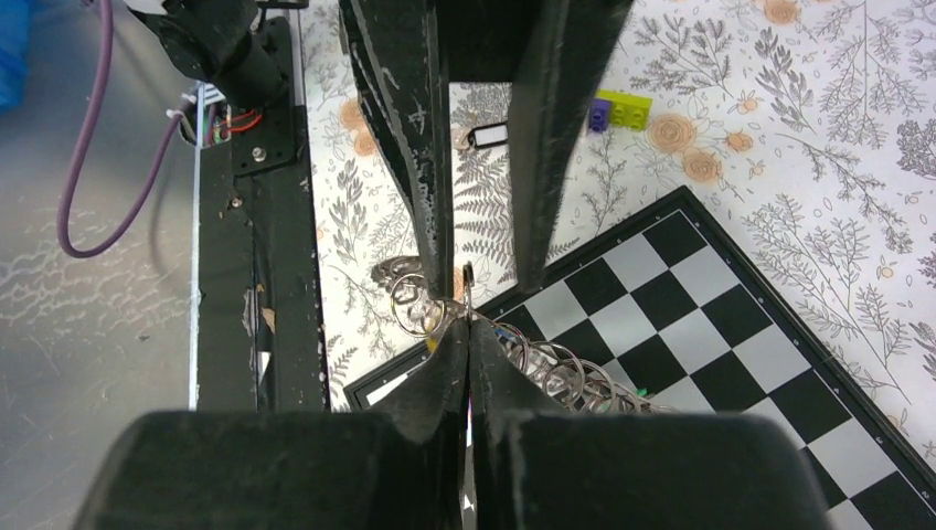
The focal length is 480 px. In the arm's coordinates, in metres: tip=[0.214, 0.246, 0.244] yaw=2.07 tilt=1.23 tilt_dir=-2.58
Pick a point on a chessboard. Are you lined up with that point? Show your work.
Chessboard: pixel (658, 303)
Spot straight below the gripper: (530, 396)
Offset right in the image: about 0.099 m
Offset up in the image: about 0.062 m
Image right, in the arm's axes = (cos(yaw), sin(yaw)) = (cos(2.07), sin(2.07)) = (-0.479, 0.878)
Image up, in the arm's axes = (-sin(yaw), cos(yaw)) = (-0.878, -0.479)
Move = offset right * image right + offset up * image up = 0.099 * (-0.479, 0.878) + 0.062 * (-0.878, -0.479) = (-0.102, 0.057) m
Target = tip + move = (0.214, 0.246) + (-0.102, 0.057) = (0.112, 0.303) m
Distance to move = sqrt((-0.102)^2 + 0.057^2) = 0.117 m
Lined up (within 0.02 m)? 0.117 >= 0.02, so no
